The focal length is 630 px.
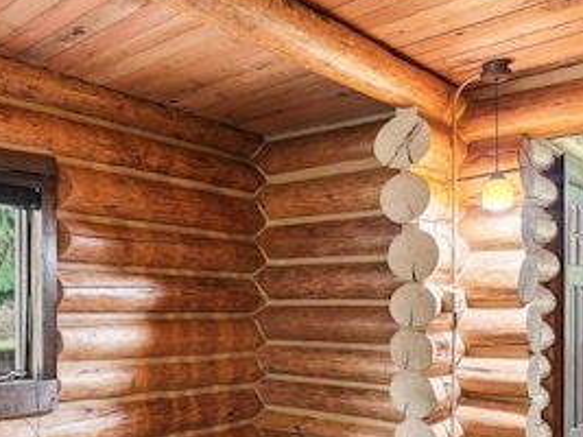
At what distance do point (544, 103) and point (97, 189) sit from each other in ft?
8.59

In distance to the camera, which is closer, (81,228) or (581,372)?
(81,228)

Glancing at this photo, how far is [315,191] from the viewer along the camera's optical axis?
15.5 ft

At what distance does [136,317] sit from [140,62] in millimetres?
1547

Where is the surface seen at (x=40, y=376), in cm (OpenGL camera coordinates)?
(-141, -89, -330)

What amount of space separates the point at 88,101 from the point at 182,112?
794 millimetres

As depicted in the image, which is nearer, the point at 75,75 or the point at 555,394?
the point at 75,75

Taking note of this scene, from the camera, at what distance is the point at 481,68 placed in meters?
4.08

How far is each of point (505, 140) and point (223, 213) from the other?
5.89ft

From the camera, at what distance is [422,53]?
3.79 meters

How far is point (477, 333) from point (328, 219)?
1.20 m

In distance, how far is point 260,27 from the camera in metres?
2.79

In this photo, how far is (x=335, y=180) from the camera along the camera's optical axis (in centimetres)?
468

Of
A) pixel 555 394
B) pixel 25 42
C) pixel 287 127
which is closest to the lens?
pixel 25 42

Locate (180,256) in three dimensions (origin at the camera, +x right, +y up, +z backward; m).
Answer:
(-0.76, -0.26, -4.22)

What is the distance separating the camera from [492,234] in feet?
14.3

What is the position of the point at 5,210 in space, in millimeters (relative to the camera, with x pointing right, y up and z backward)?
(-1627, 59, -3383)

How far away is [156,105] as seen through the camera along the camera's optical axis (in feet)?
13.5

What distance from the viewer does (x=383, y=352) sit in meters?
4.38

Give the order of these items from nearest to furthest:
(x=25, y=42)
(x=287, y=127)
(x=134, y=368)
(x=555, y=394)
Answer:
(x=25, y=42)
(x=134, y=368)
(x=287, y=127)
(x=555, y=394)

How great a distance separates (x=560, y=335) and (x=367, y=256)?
2.32m

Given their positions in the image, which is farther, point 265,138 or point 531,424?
point 265,138

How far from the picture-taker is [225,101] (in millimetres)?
4164
